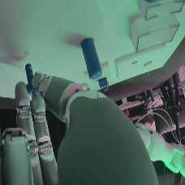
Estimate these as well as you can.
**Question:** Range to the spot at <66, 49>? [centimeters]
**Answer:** Around 14.9 centimeters.

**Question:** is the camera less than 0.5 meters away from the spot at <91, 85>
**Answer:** Yes

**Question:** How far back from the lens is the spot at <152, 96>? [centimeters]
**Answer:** I'd estimate 136.3 centimeters.

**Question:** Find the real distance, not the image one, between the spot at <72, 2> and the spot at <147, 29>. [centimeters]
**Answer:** Approximately 10.0 centimeters.

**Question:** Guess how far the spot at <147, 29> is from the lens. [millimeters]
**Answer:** I'd estimate 138 millimeters.

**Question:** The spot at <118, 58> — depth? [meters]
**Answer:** The depth is 0.222 meters.

